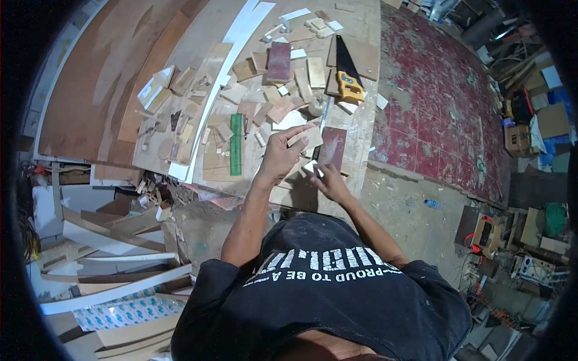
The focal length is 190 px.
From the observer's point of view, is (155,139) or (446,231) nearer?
(155,139)

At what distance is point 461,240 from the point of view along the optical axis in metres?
1.647

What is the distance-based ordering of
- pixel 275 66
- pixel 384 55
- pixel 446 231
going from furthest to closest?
pixel 446 231
pixel 384 55
pixel 275 66

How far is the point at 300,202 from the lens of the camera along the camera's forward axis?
73.7 cm

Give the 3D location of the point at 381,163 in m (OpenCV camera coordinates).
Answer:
(0.657, -0.185, 1.370)

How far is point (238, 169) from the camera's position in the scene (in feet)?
2.308

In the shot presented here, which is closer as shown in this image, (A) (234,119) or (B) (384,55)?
(A) (234,119)

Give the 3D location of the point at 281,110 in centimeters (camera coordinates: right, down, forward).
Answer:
(-6.9, -29.3, 66.6)

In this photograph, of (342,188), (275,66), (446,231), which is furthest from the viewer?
(446,231)

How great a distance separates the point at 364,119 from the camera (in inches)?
28.87

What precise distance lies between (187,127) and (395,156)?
1.446m

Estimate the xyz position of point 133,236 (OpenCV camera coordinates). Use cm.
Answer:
(-142.6, 42.9, 106.6)

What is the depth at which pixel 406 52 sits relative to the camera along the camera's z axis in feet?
4.253

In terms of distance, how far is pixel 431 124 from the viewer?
136.7 cm

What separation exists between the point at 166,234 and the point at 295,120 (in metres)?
1.556

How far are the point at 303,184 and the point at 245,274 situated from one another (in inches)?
18.15

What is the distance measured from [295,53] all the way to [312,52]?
8.4 cm

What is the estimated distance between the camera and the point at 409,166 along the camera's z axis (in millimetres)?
1387

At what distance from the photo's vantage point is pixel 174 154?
0.637 m

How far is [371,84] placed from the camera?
71.8 cm

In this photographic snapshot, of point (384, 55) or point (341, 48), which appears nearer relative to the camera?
point (341, 48)

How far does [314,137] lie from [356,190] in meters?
0.441

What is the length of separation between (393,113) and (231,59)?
128.5cm
